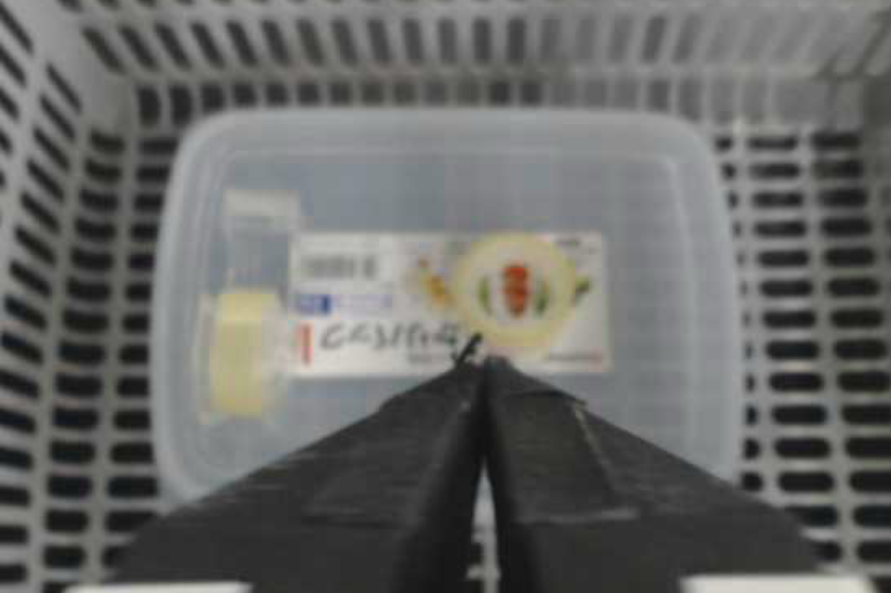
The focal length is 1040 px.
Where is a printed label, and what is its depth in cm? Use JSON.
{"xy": [376, 306], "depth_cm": 36.5}
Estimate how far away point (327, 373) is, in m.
0.357
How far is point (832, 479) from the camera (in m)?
0.426
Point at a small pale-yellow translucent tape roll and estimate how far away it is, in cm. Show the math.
Pixel: (246, 337)
Opposite edges: (242, 417), (248, 290)
Apparent size = sqrt((248 - 242)**2 + (417 - 290)**2) = 127 px
Physical size ~ 4.1 cm
Depth = focal length * physical size / apparent size = 1040 * 4.1 / 127 = 33.6 cm
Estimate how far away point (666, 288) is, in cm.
36.9
